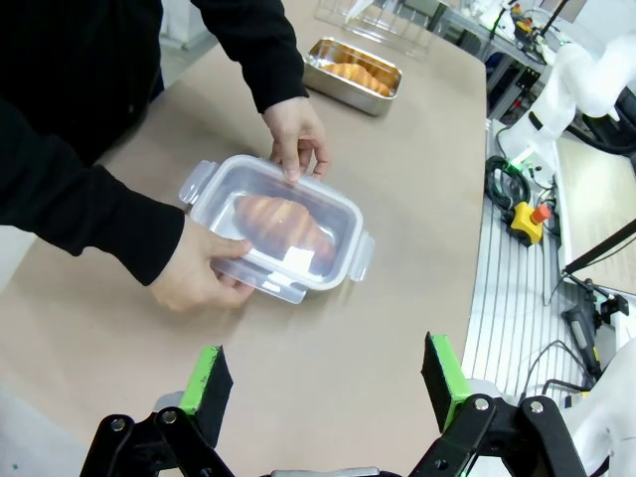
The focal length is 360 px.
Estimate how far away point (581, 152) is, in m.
1.015
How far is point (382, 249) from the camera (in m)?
0.511
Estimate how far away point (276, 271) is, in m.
0.393
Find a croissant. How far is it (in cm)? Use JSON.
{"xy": [354, 74], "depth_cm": 63.2}
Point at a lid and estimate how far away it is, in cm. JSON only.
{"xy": [301, 226], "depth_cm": 44.2}
